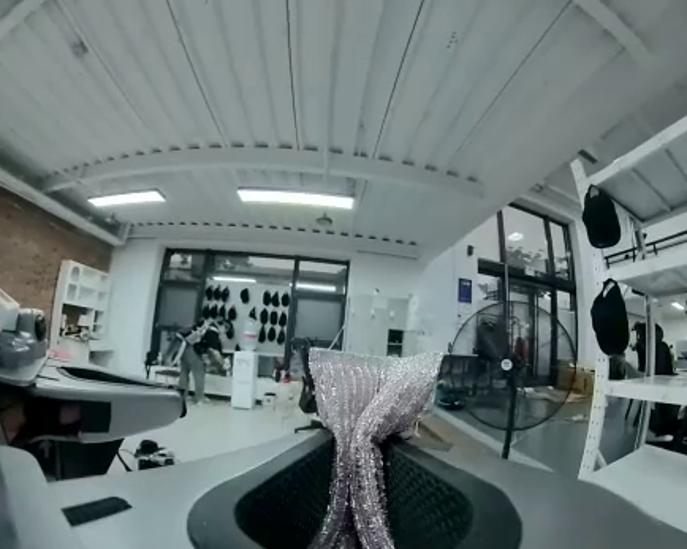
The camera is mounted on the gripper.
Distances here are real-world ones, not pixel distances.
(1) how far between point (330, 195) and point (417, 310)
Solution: 2.09 metres
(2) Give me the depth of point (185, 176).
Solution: 2.49 metres
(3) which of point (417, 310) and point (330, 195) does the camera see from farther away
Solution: point (417, 310)
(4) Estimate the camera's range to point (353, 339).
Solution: 3.16 metres
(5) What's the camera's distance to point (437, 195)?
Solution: 2.58 metres
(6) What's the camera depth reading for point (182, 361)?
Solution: 2.70 metres
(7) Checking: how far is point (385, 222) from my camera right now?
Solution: 3.35 metres
